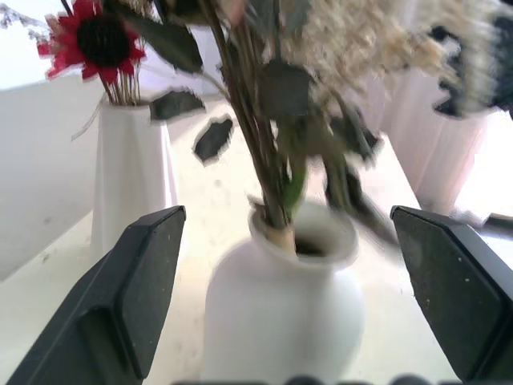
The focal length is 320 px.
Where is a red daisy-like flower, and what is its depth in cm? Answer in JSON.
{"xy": [88, 38], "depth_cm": 17.3}
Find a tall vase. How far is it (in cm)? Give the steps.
Pixel: (136, 186)
Edges: (95, 182), (175, 187)
Size in pixels = √((175 - 95)² + (187 - 182)²) = 80 px
Physical size ≈ 6.0 cm
Distance from the camera = focal length × physical size / size in pixels = 320 × 6.0 / 80 = 24.0 cm
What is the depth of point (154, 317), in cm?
7.5
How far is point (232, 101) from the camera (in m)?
0.122
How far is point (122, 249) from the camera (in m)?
0.071
